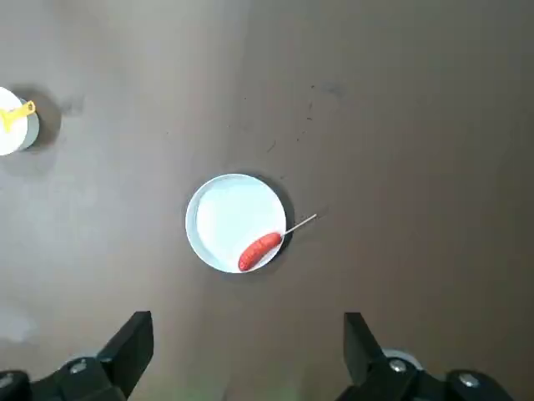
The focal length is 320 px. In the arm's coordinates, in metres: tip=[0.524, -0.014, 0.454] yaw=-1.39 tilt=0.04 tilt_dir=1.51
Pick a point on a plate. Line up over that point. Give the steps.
Plate: pixel (234, 209)
Spot straight below the gripper: (272, 206)
Gap right in the image ≈ -0.070 m
Gap up in the image ≈ -0.005 m
Image right, in the arm's axes = (cos(yaw), sin(yaw)) = (cos(-1.39), sin(-1.39)) = (0.180, -0.984)
Image up, in the arm's axes = (-sin(yaw), cos(yaw)) = (0.984, 0.180)
Move = gap right · image right + gap up · image up = -0.070 · (0.180, -0.984) + (-0.005) · (0.984, 0.180) = (-0.018, 0.068) m
Target = tip + move = (0.524, -0.014) + (-0.018, 0.068) = (0.506, 0.054) m
Length of the move = √((-0.018)² + 0.068²) = 0.070 m
Lined up to begin with (within 0.02 m)? 0.070 ≥ 0.02, so no
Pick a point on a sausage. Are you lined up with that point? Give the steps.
Sausage: pixel (269, 241)
Spot straight below the gripper: (272, 206)
Gap right in the image ≈ -0.006 m
Gap up in the image ≈ -0.061 m
Image right, in the arm's axes = (cos(yaw), sin(yaw)) = (cos(-1.39), sin(-1.39)) = (0.180, -0.984)
Image up, in the arm's axes = (-sin(yaw), cos(yaw)) = (0.984, 0.180)
Move = gap right · image right + gap up · image up = -0.006 · (0.180, -0.984) + (-0.061) · (0.984, 0.180) = (-0.061, -0.005) m
Target = tip + move = (0.524, -0.014) + (-0.061, -0.005) = (0.463, -0.019) m
Length of the move = √((-0.061)² + (-0.005)²) = 0.061 m
Lined up (within 0.02 m)? 0.061 ≥ 0.02, so no
